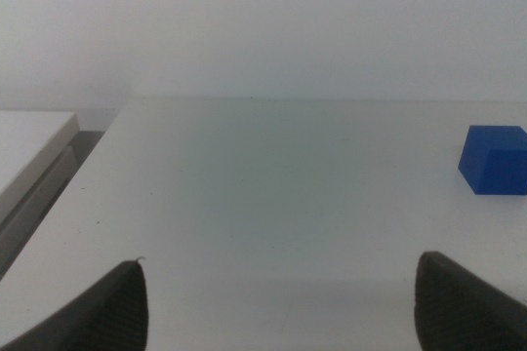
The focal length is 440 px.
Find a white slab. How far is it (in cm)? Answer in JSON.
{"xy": [3, 167], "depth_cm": 45.6}
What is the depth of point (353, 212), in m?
0.40
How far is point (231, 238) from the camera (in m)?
0.37
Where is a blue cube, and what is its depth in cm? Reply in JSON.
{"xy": [499, 160], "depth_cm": 40.6}
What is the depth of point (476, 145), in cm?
42.1
